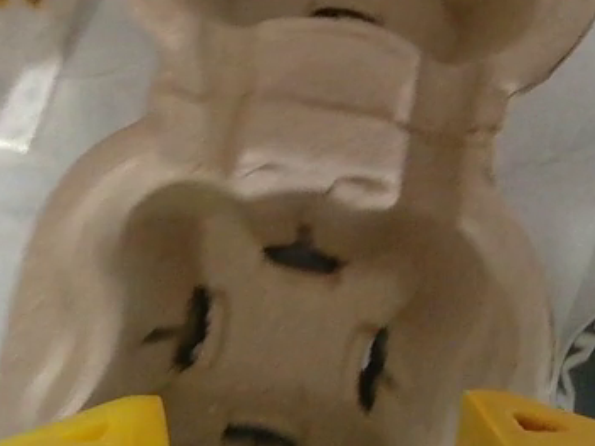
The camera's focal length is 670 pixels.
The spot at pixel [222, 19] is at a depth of 0.155 m.
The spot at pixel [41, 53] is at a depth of 0.205 m.
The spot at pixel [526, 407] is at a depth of 0.084 m.
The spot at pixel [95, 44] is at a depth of 0.221 m.
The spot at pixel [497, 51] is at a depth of 0.135 m.
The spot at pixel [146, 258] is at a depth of 0.153 m.
